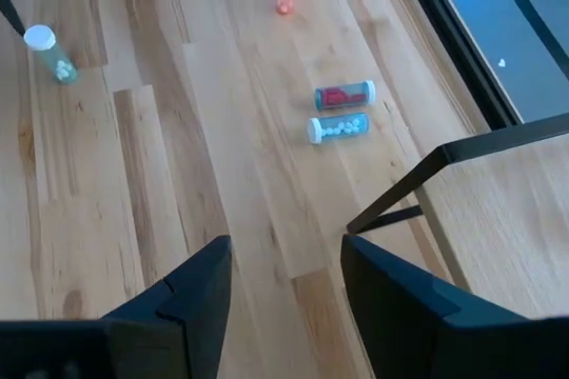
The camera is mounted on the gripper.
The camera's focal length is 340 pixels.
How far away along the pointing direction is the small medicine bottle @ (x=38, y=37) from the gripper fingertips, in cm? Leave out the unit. 26.3
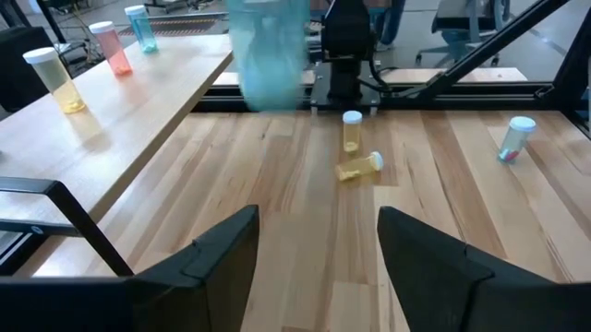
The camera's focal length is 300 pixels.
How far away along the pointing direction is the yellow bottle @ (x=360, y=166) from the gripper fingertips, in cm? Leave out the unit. 29.1
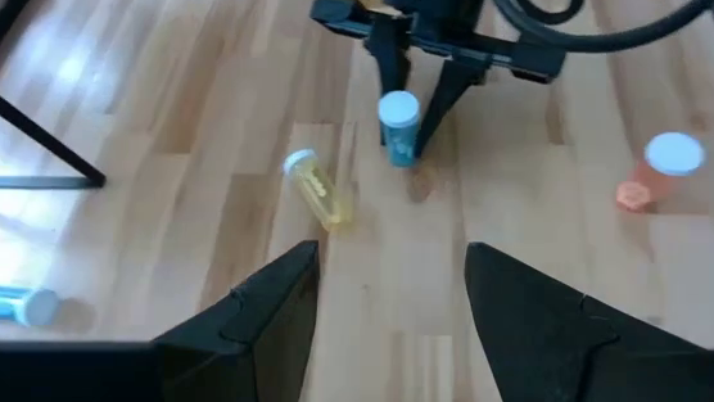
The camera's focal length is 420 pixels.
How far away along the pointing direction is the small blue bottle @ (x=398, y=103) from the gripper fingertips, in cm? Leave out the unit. 18.2
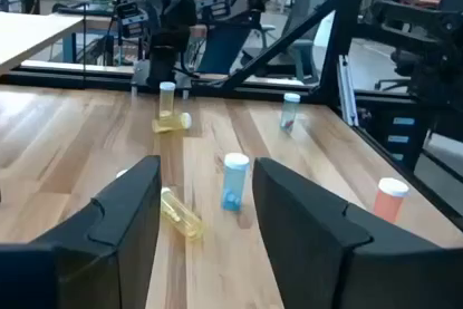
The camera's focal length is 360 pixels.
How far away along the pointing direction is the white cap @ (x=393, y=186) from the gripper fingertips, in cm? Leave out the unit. 22.1
